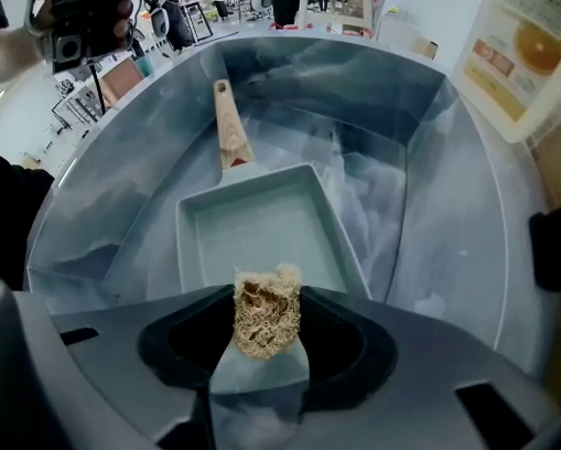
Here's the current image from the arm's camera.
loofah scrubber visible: True
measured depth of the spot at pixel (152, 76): 13.7 centimetres
